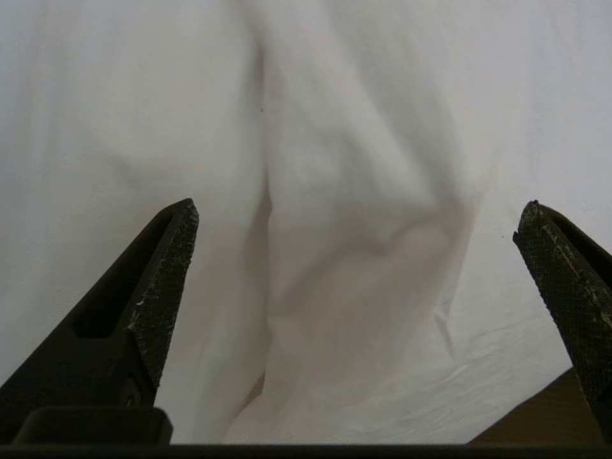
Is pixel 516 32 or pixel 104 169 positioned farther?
pixel 516 32

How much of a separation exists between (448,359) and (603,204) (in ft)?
0.464

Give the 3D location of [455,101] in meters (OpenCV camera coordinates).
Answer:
(0.065, -0.055, 0.174)

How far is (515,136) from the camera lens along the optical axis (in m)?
0.189

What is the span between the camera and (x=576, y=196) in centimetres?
21.9

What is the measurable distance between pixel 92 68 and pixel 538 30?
19.9 cm

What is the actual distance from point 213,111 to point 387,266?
9.2 centimetres

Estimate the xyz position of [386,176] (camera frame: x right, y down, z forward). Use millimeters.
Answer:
(34, -22, 169)

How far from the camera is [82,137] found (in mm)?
140

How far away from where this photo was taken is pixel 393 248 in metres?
0.171

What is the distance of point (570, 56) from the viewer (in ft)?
0.682

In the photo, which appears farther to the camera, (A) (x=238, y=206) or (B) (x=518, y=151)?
(B) (x=518, y=151)

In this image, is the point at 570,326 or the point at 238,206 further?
the point at 238,206

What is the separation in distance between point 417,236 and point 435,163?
0.032m

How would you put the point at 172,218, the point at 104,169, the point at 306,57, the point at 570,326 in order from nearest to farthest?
the point at 570,326
the point at 172,218
the point at 104,169
the point at 306,57

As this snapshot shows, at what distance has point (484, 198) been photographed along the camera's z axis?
184mm

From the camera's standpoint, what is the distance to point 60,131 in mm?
137

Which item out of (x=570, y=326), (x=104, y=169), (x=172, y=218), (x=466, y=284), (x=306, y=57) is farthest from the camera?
(x=466, y=284)

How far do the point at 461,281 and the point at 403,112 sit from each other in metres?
0.081

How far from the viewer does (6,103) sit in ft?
0.426

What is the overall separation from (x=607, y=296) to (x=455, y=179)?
102 millimetres

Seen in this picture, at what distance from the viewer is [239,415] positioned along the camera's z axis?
178mm

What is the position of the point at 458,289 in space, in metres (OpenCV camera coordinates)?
(0.070, 0.027, 0.186)
